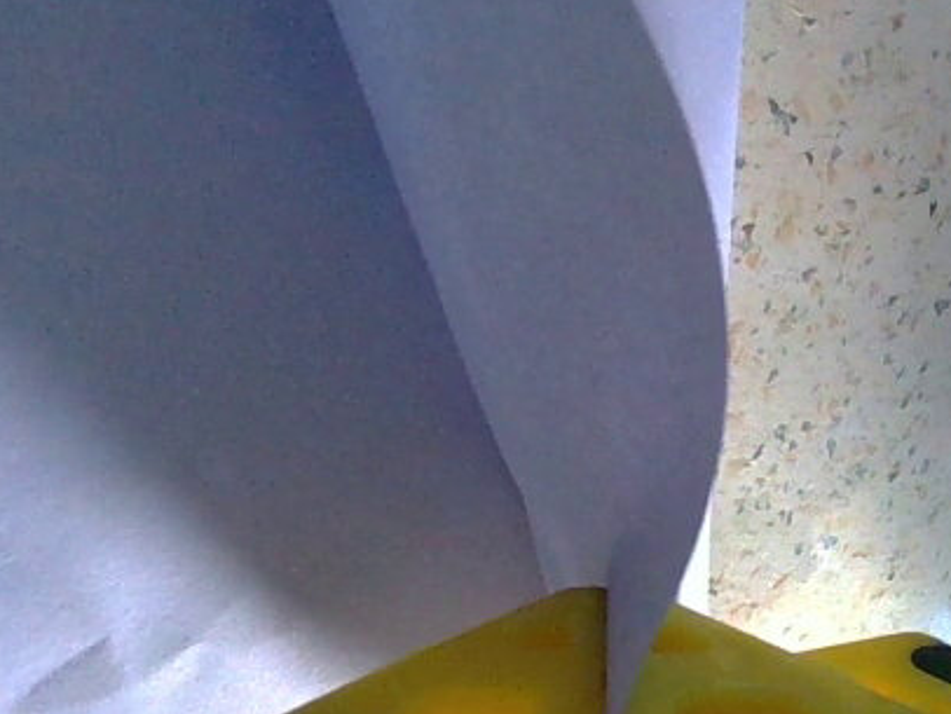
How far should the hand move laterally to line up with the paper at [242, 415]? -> Roughly 3.9 centimeters to the left.
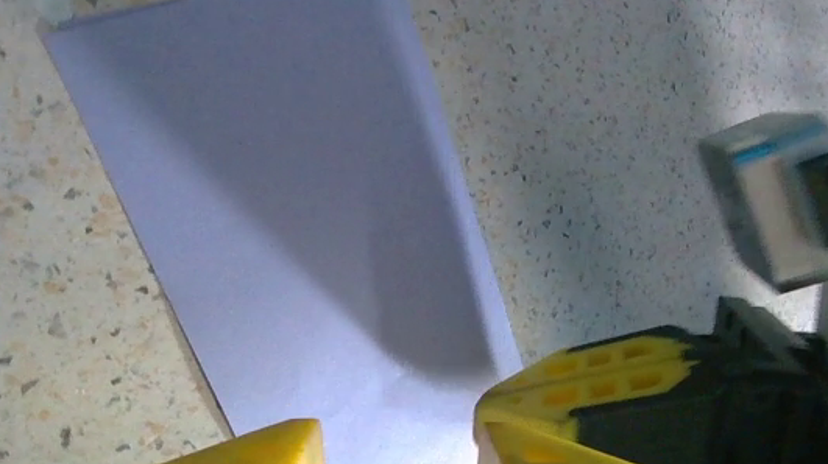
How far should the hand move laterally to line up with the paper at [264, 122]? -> Roughly 3.6 centimeters to the left.
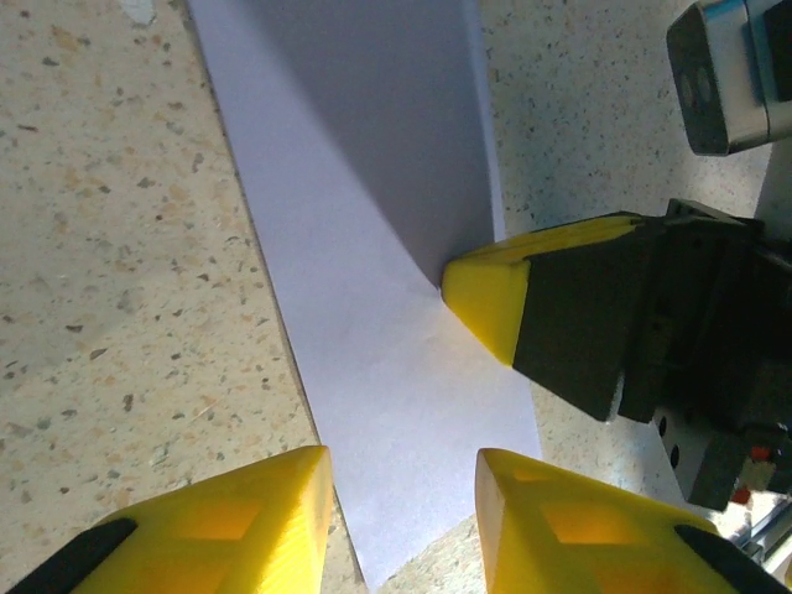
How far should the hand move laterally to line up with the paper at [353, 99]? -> Roughly 1.6 centimeters to the left.
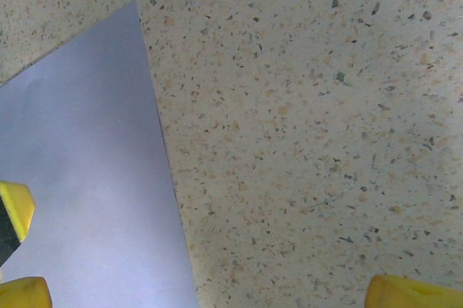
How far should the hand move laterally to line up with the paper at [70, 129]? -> Roughly 9.2 centimeters to the left.
